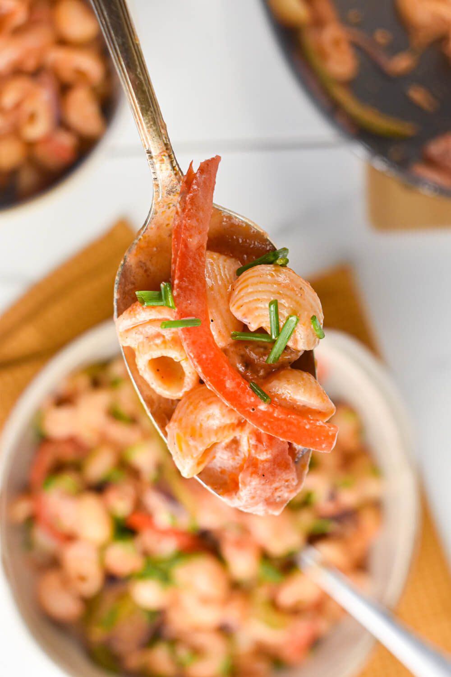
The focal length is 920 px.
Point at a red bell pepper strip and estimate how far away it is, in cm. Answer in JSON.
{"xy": [203, 334], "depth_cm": 20.1}
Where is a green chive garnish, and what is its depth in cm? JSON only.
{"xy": [265, 259], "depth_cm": 21.3}
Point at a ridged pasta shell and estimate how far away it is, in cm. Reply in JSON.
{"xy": [287, 297], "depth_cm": 20.6}
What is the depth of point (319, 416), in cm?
20.8
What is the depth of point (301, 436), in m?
0.204
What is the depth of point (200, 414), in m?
0.207
